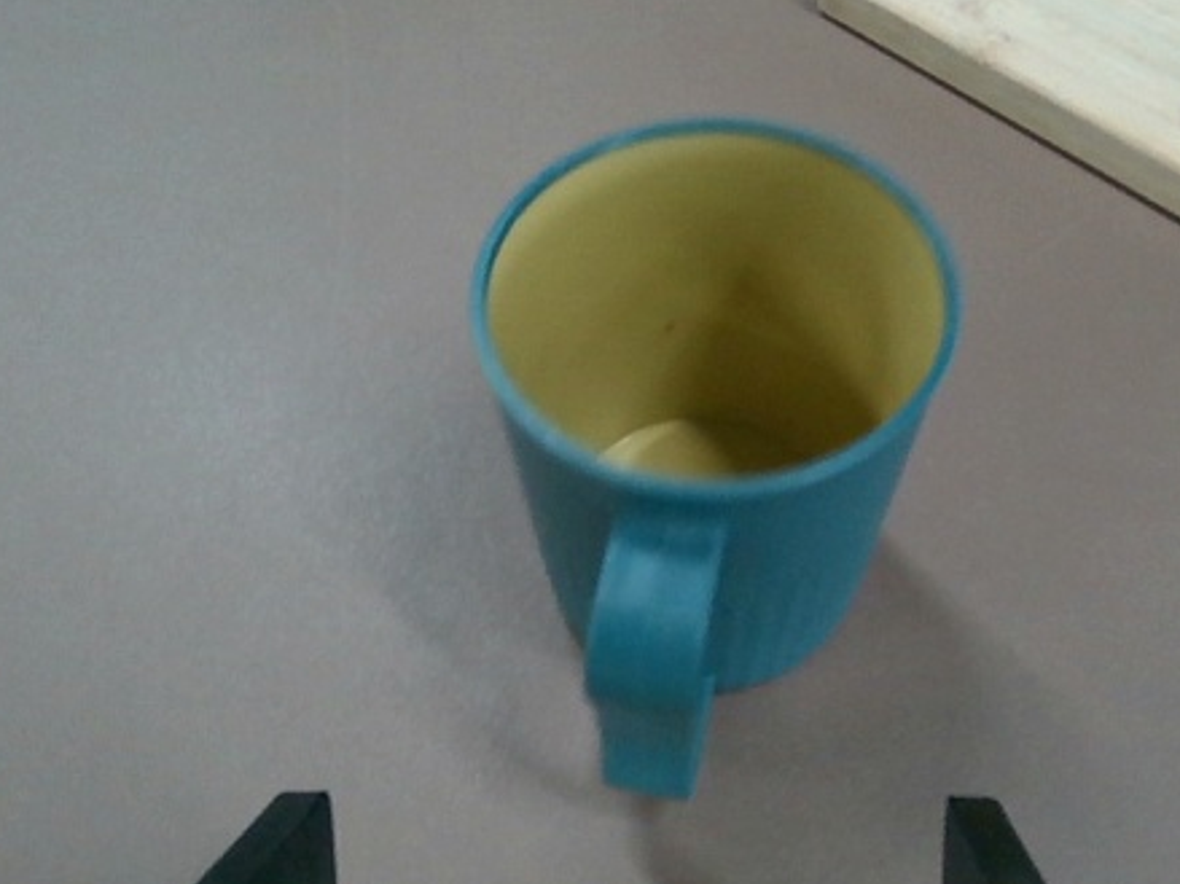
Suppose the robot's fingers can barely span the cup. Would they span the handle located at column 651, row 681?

yes

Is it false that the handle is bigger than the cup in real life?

yes

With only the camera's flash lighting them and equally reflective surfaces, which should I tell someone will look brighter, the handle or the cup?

the handle

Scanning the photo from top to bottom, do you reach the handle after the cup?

yes

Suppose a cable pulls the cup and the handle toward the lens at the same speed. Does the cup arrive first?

no

